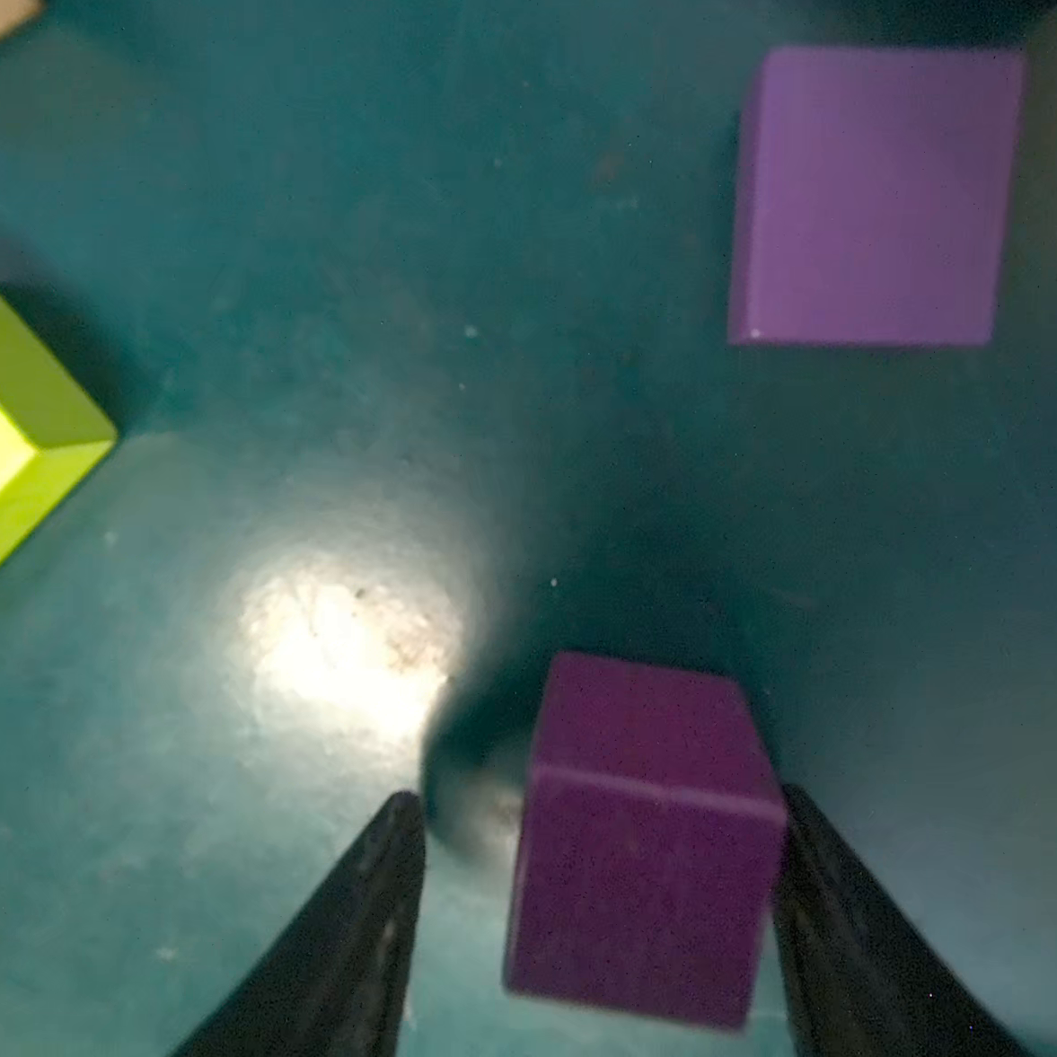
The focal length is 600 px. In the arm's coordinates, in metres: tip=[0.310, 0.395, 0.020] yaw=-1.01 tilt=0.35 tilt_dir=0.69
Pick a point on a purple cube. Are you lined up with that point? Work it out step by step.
Purple cube: pixel (656, 804)
Spot straight below the gripper: (584, 832)
Offset right in the image ≈ 0.009 m
Offset up in the image ≈ 0.022 m
Image right, in the arm's axes = (cos(yaw), sin(yaw)) = (cos(-1.01), sin(-1.01)) = (0.532, -0.847)
Image up, in the arm's axes = (-sin(yaw), cos(yaw)) = (0.847, 0.532)
Move = offset right · image right + offset up · image up = 0.009 · (0.532, -0.847) + 0.022 · (0.847, 0.532) = (0.023, 0.004) m
Goal = tip + move = (0.310, 0.395) + (0.023, 0.004) = (0.333, 0.399) m
Distance to move = √(0.023² + 0.004²) = 0.023 m
Lined up (within 0.02 m)? 0.023 ≥ 0.02, so no
